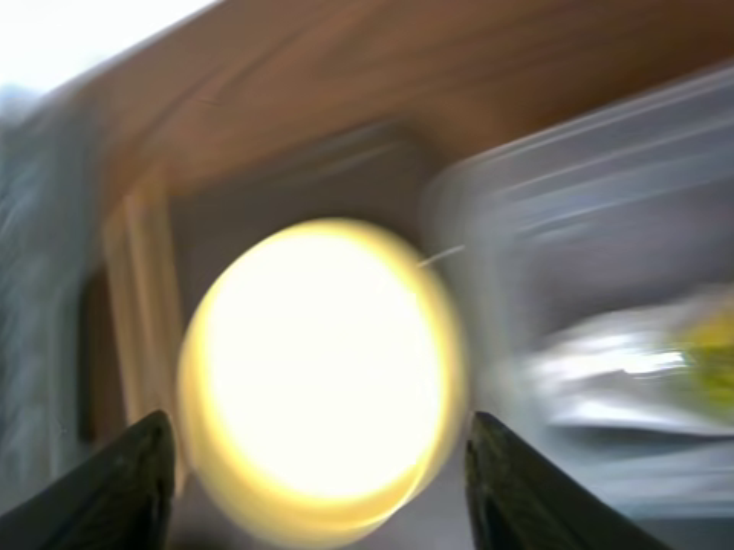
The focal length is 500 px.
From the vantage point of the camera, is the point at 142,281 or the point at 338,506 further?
the point at 142,281

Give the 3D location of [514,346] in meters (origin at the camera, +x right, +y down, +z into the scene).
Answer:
(0.078, 0.038, 0.277)

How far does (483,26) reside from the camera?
1.026ft

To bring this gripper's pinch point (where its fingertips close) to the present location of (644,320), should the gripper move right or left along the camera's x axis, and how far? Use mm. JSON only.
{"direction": "right", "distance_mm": 131}

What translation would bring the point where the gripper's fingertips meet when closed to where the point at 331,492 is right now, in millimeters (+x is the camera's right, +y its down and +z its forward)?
(-12, 101, 213)

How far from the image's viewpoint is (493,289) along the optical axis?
0.935ft

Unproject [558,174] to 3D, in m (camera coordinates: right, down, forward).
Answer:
(0.104, -0.055, 0.282)

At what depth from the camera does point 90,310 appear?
41.7cm

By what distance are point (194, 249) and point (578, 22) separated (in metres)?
0.30

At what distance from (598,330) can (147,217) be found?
0.35m

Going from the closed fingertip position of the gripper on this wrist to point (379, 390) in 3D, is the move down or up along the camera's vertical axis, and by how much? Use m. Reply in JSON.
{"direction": "down", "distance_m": 0.036}

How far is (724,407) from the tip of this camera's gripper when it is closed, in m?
0.19

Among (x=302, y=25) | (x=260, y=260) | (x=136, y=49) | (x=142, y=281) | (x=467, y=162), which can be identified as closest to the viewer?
(x=467, y=162)

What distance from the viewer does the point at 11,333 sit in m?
0.35

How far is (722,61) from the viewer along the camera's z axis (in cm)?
26.1

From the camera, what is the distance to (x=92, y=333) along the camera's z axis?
1.353 feet

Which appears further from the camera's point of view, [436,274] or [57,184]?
[57,184]

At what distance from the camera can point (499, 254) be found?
28.6cm

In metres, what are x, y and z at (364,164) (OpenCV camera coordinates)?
(-0.002, -0.073, 0.330)

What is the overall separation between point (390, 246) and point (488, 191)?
65 millimetres

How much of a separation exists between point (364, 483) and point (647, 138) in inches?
9.65

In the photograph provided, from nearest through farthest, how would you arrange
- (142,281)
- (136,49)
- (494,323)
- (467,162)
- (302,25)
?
(494,323)
(467,162)
(302,25)
(142,281)
(136,49)

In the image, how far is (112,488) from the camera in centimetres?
7.1

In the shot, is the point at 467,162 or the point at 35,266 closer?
the point at 467,162

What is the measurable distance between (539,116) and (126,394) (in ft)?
1.19

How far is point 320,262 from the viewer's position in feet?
1.07

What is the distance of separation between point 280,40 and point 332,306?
0.701 ft
